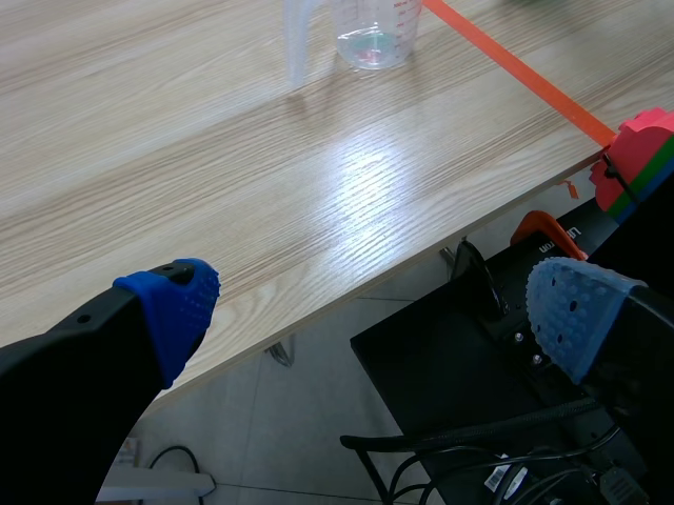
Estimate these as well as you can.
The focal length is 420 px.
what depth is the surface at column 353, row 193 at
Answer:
about 13 in
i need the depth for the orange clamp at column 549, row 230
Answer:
about 21 in
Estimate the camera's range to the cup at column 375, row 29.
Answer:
about 14 in
